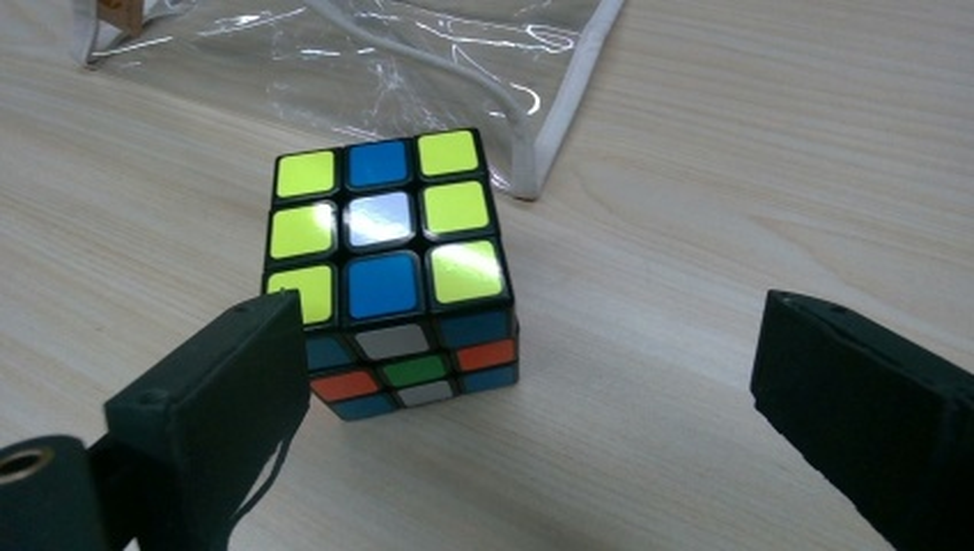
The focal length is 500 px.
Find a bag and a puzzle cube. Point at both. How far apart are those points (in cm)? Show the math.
Bag: at (357, 70), depth ~ 24.2 cm
Puzzle cube: at (387, 249), depth ~ 11.6 cm
Offset in the image plane ~ 10.2 cm
Depth offset = 24.2 - 11.6 = 12.6 cm
Straight-line distance = sqrt(offset in the image plane**2 + depth offset**2) = sqrt(10.2**2 + 12.6**2) = 16.2 cm
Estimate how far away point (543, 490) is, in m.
0.14
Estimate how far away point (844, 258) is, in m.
0.17
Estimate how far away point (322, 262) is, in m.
0.12
